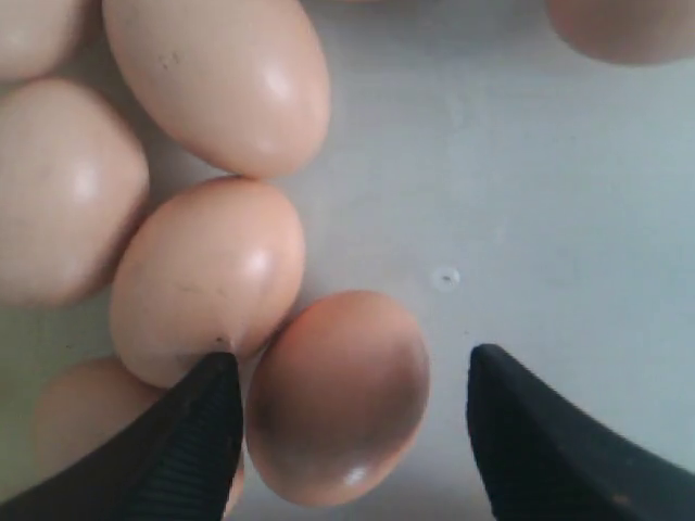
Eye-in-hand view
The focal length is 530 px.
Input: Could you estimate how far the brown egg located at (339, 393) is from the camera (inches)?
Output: Looks like 4.5 in.
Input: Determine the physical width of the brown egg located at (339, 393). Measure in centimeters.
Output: That'd be about 5.1 cm.
